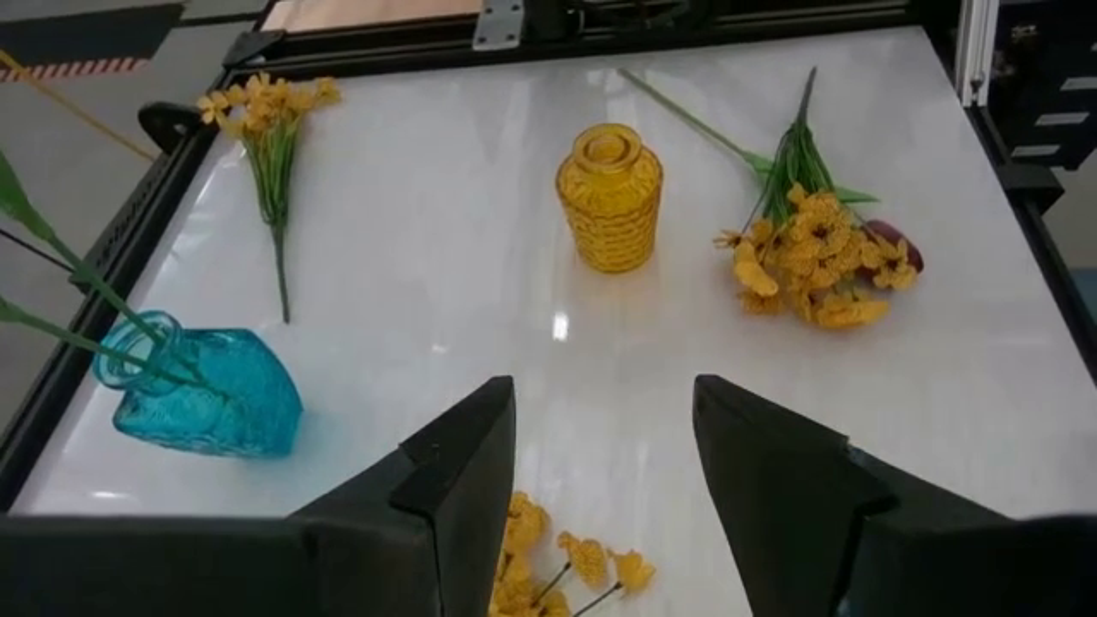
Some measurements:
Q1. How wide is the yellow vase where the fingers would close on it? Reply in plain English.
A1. 6.6 cm

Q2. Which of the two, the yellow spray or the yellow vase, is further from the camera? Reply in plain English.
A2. Farther: the yellow vase

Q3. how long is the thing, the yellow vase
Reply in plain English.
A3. Around 10.9 cm long.

